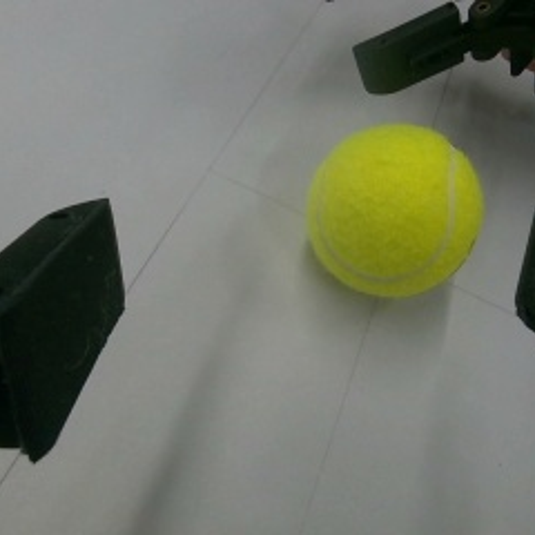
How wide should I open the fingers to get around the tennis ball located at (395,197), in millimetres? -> Around 62 millimetres across.
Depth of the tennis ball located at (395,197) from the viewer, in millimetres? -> That's 161 millimetres.
